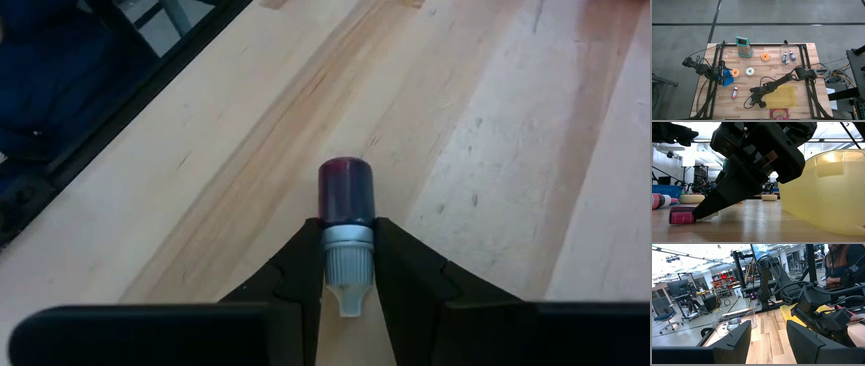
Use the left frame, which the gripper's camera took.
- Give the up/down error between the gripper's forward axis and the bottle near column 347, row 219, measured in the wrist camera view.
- About 0.9 cm up.
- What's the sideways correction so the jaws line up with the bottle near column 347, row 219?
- 0.3 cm left, more or less.
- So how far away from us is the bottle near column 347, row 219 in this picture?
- 10.1 cm or so.
